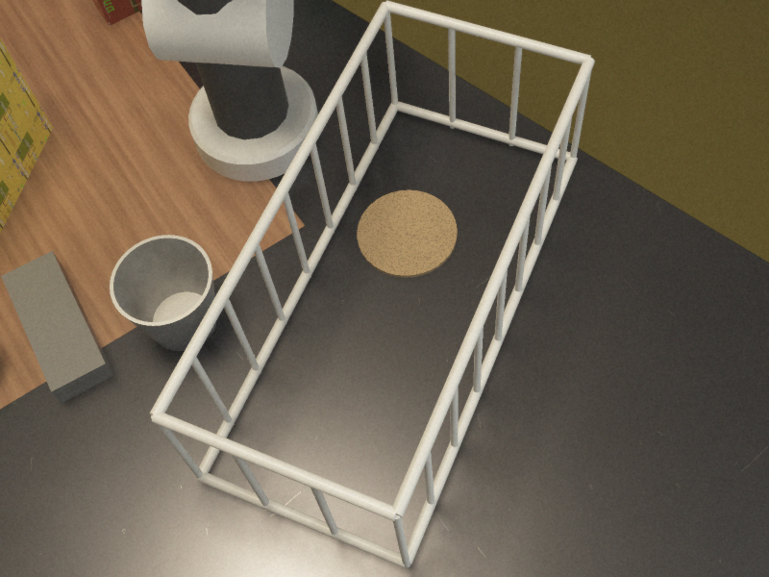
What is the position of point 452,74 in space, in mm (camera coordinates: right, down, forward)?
(61, -191, 875)

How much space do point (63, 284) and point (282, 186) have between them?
24.3 centimetres

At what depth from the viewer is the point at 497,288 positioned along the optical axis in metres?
0.70

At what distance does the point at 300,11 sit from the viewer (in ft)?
3.38

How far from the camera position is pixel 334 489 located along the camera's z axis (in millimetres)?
634

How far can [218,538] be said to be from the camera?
76.9cm

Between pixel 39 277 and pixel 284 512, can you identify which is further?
pixel 39 277

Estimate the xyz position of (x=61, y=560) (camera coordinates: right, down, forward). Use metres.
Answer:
(-0.254, 0.213, 0.770)

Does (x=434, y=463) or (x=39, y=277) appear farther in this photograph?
(x=39, y=277)

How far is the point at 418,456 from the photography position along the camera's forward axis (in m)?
0.64

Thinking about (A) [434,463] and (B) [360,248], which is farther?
(B) [360,248]

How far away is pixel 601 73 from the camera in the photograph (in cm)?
188.9

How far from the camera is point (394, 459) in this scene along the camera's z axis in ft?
2.59

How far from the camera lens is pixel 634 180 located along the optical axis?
5.802 ft

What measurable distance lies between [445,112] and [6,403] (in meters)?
0.48

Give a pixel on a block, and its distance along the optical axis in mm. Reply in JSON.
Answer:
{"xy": [57, 327], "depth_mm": 840}

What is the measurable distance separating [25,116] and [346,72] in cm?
33.3

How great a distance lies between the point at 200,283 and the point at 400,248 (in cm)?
17.9
